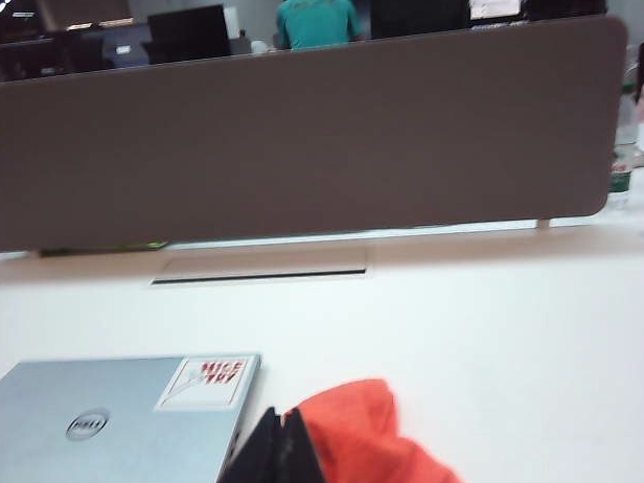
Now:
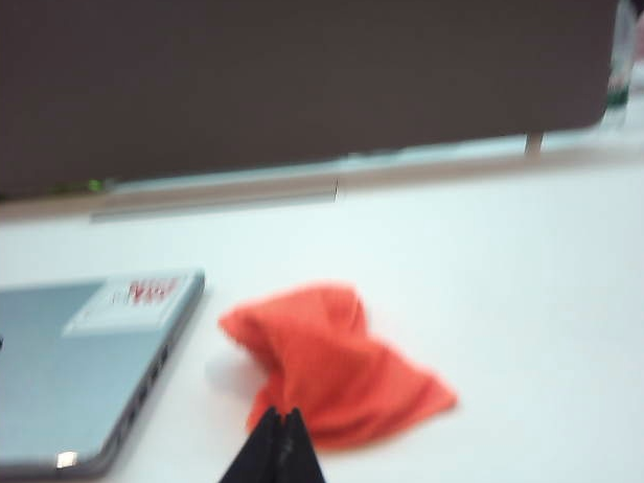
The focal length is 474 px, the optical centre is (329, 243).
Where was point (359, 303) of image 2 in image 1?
[391, 399]
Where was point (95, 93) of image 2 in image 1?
[158, 169]
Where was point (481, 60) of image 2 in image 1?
[497, 153]
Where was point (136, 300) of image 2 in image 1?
[209, 382]
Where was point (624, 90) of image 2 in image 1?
[627, 174]
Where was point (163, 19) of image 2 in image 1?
[221, 112]
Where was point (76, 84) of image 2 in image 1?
[142, 161]
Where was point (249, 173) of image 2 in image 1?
[287, 237]
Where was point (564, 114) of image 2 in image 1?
[571, 199]
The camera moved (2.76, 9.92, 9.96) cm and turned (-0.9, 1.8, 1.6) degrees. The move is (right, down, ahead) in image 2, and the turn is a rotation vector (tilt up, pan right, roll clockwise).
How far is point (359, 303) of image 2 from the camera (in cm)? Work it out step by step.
In image 1: (391, 399)
Lens distortion: small
Corrected for the turn = (391, 399) rotated by (0.9, -1.8, -1.6) degrees = (380, 389)
Disparity in y = 389 - 303 = 86 px
Pixels from centre = 389 - 243 = 146 px
Depth = (focal length * move down - pixels from centre * move ahead) / disparity = (474 * 9.92 - 146 * 9.96) / 86 = (4702.08 - 1454.16) / 86 = 3247.92 / 86 = 37.8 cm
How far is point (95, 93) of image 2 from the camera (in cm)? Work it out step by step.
In image 1: (158, 169)
Lens distortion: small
Corrected for the turn = (158, 169) rotated by (0.9, -1.8, -1.6) degrees = (138, 166)
Disparity in y = 166 - 93 = 73 px
Pixels from centre = 166 - 243 = -77 px
Depth = (focal length * move down - pixels from centre * move ahead) / disparity = (474 * 9.92 - (-77) * 9.96) / 73 = (4702.08 - (-766.92)) / 73 = 5469 / 73 = 74.9 cm
